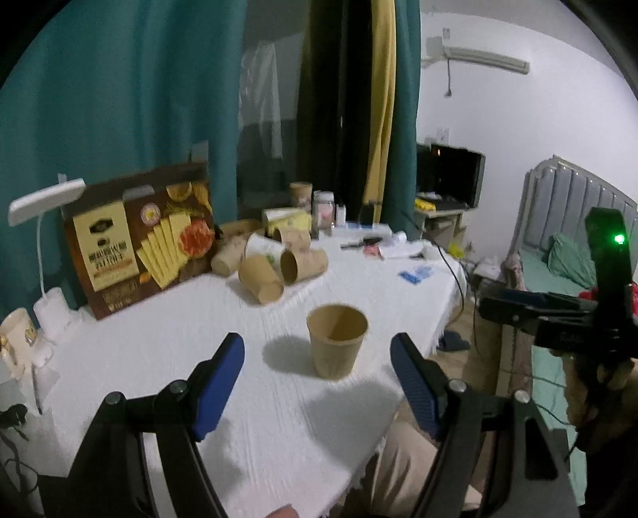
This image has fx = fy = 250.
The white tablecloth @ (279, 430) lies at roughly 23.2 centimeters from the camera.
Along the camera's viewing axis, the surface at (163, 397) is 6.5 centimeters out.
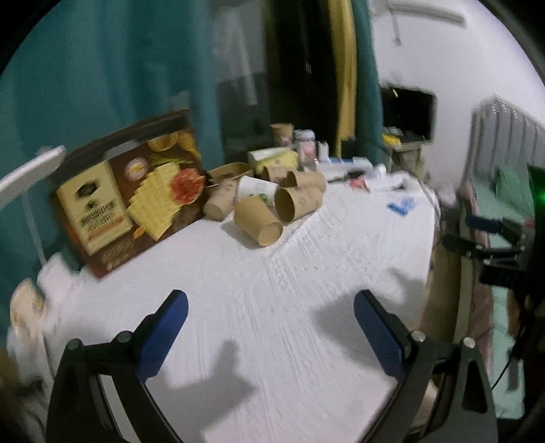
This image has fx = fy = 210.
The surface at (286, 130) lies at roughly 63.3 centimeters from the camera.
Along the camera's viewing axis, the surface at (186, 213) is 44.7 centimeters out.
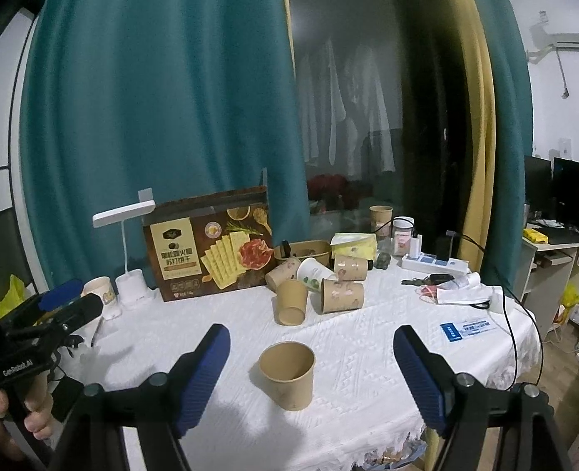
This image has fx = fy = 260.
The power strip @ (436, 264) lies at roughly 59.1 centimeters from the camera.
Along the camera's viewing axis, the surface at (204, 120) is 64.0 centimeters out.
